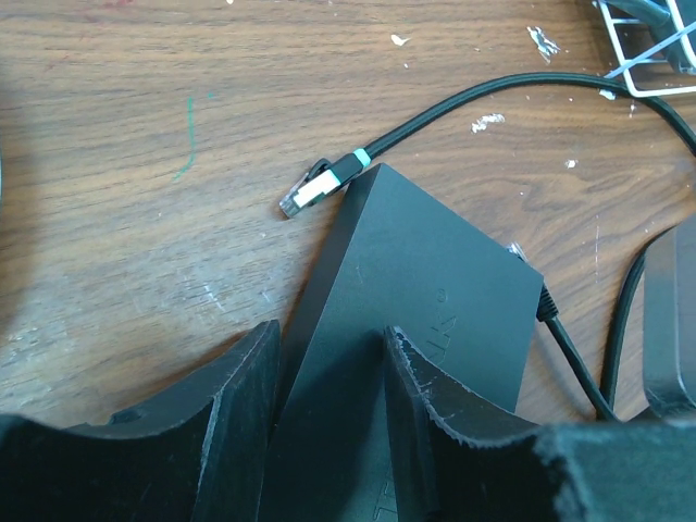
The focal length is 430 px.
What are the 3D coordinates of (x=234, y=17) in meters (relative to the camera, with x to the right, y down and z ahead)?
(-0.051, -0.104, 0.177)

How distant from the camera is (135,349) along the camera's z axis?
5.57 inches

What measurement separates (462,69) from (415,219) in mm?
122

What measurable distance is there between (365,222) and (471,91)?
0.12 metres

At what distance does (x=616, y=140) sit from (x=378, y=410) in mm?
262

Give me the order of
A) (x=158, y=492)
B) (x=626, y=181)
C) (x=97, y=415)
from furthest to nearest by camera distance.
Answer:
(x=626, y=181)
(x=97, y=415)
(x=158, y=492)

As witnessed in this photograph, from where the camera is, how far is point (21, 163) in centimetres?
13.6

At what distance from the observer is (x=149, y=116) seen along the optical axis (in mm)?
156

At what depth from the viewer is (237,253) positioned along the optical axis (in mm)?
162

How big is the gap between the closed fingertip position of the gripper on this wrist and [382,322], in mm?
18

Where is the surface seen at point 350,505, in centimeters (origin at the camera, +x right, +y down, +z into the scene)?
(-0.1, 7.9, 13.8)

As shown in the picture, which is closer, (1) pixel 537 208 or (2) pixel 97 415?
(2) pixel 97 415

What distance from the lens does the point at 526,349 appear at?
0.18 m

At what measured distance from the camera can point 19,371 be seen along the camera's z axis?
0.13 metres

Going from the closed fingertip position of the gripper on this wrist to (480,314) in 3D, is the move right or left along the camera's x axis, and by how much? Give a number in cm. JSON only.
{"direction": "right", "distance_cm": 5.9}

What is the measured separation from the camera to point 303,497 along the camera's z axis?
0.13 m

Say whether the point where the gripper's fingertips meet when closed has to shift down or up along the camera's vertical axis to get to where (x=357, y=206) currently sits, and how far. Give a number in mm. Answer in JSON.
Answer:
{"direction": "up", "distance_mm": 46}

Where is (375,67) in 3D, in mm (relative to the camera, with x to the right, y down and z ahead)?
(10, -96, 207)

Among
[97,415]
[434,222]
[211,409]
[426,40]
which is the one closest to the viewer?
[211,409]

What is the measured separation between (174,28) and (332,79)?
68mm

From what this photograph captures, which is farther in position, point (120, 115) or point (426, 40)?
point (426, 40)

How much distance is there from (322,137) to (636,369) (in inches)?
9.29

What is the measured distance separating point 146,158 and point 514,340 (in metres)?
0.16

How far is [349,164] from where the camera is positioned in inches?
6.95

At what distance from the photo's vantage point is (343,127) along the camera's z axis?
0.19 m

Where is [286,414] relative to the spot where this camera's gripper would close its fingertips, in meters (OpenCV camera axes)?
(-0.013, 0.022, -0.018)

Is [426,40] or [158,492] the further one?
[426,40]
